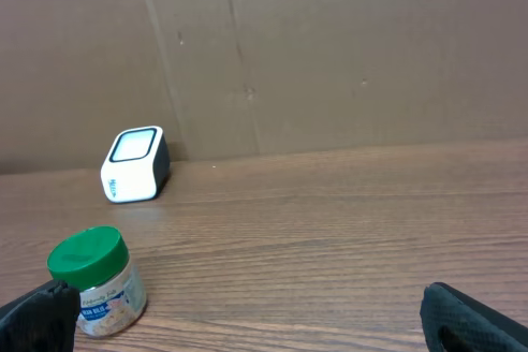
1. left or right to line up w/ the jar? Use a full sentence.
Aligning the TCP with the jar requires a shift to the left.
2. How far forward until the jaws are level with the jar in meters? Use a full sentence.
Looking down the gripper's axis, the fingertips are behind the jar by 0.162 m.
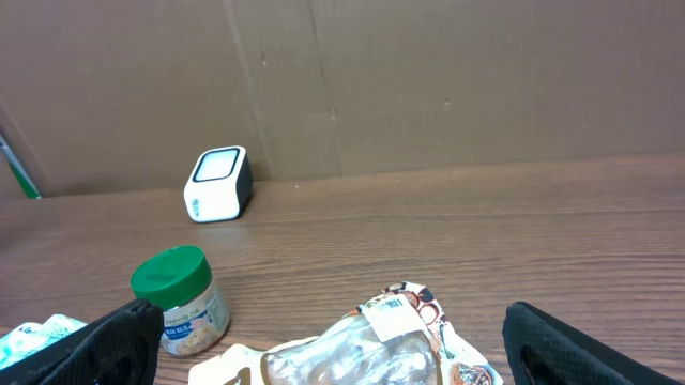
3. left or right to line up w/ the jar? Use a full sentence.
Aligning the TCP with the jar requires a shift to the left.
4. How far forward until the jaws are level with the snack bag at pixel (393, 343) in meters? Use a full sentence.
Looking down the gripper's axis, the fingertips are behind the snack bag at pixel (393, 343) by 0.119 m.
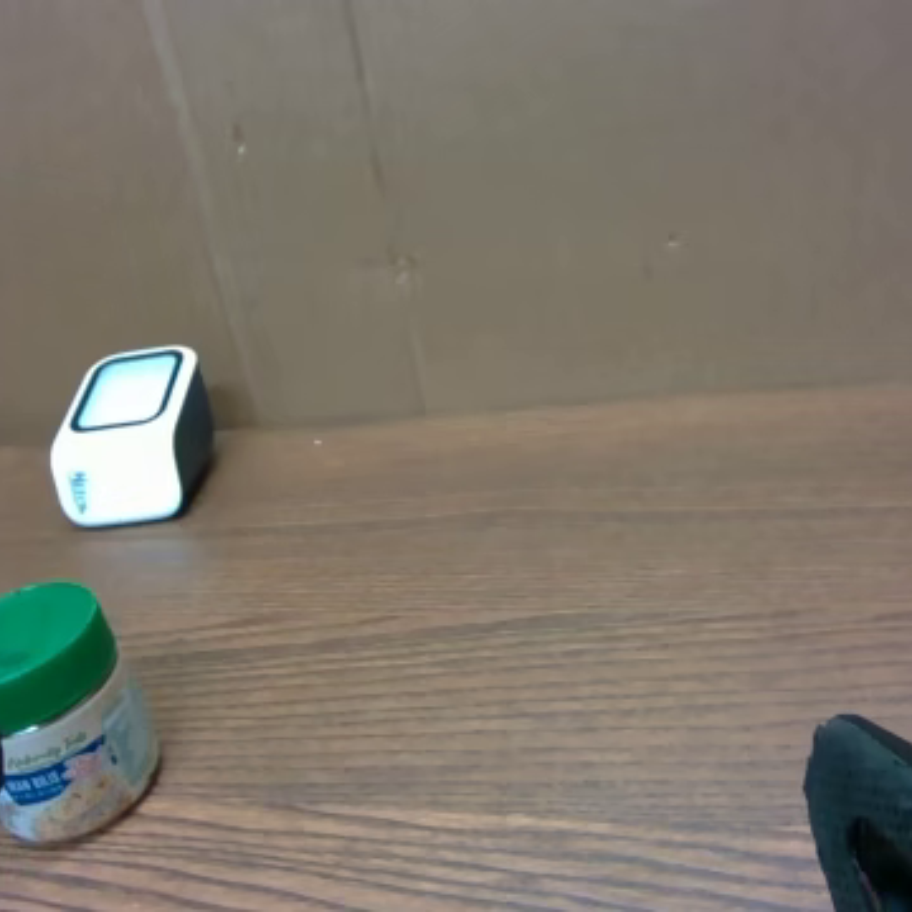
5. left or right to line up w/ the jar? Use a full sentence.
Aligning the TCP with the jar requires a shift to the left.
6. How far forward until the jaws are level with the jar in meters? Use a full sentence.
Looking down the gripper's axis, the fingertips are behind the jar by 0.167 m.
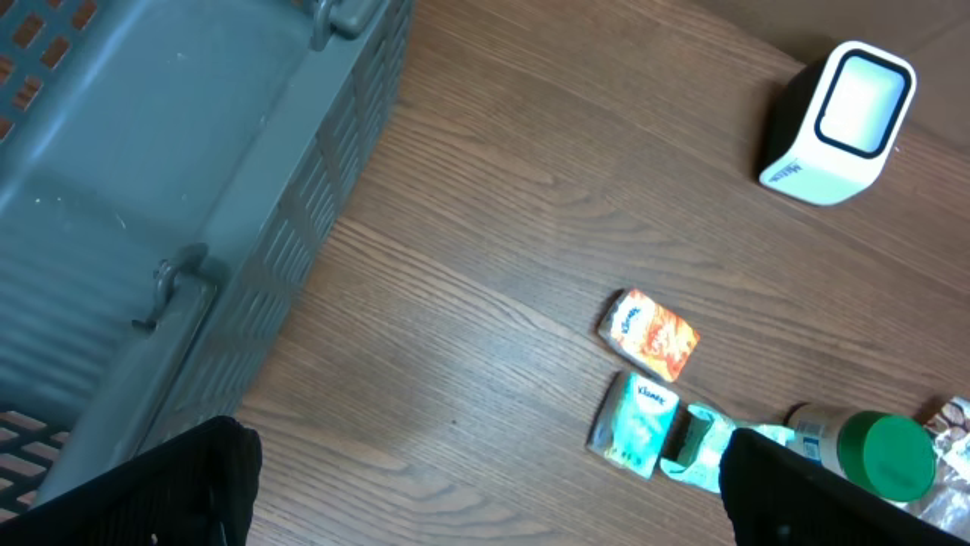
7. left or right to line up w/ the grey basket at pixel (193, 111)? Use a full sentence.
Aligning the TCP with the grey basket requires a shift to the left.
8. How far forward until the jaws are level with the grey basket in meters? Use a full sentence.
Looking down the gripper's axis, the fingertips are behind the grey basket by 0.340 m.
